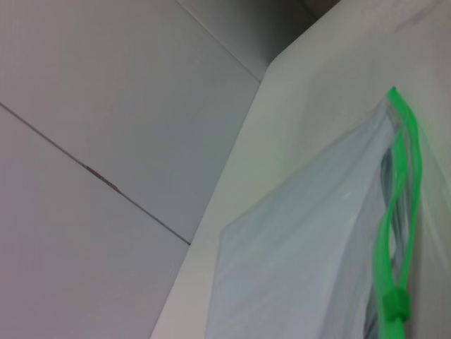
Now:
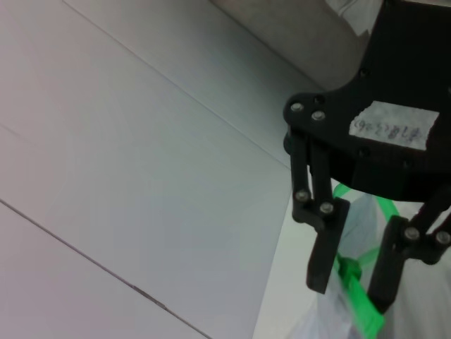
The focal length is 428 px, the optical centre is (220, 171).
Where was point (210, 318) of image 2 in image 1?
[161, 204]
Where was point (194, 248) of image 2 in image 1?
[151, 140]
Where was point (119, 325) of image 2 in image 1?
[70, 200]
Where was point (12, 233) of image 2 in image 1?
out of view
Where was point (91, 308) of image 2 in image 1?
[42, 182]
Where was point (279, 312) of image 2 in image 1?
[226, 204]
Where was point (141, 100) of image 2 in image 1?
out of view
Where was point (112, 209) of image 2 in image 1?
[68, 90]
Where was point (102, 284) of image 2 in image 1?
[55, 161]
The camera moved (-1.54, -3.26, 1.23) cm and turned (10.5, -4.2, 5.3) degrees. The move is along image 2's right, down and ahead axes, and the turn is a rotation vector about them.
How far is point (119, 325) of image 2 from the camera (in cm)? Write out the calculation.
Same point in image 1: (70, 200)
Lens distortion: small
Without the rotation = (70, 200) rotated by (-10.5, 4.2, -5.3) degrees = (107, 292)
Parallax in y = 292 − 325 = -33 px
Pixels from centre = 292 − 171 = 121 px
Depth = (focal length × move down − pixels from centre × move ahead) / parallax = (428 × (-3.26) − 121 × 1.23) / (-33) = (-1395.28 − 148.83) / (-33) = -1544.11 / (-33) = 46.8 cm
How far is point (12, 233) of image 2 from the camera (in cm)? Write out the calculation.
Same point in image 1: out of view, so can't triangulate
Estimated depth ≈ 47.4 cm
